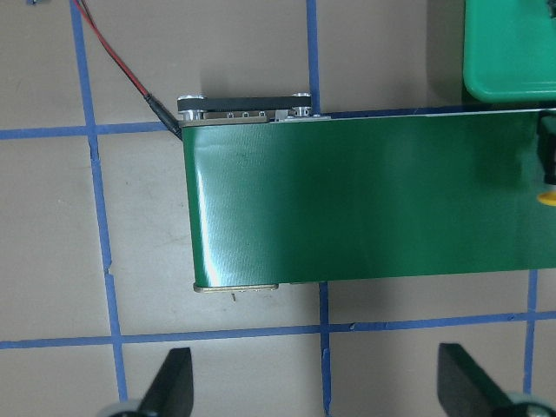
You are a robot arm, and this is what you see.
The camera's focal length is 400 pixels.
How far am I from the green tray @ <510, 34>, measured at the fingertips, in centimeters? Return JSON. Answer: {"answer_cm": 41.0}
